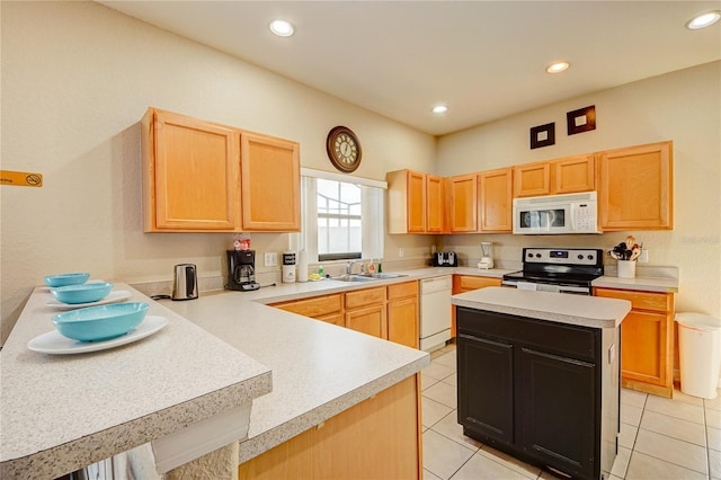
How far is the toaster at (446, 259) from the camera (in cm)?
452.0
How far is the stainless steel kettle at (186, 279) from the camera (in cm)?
213.9
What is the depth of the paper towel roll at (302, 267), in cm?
298.4
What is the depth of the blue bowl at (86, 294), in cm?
126.9
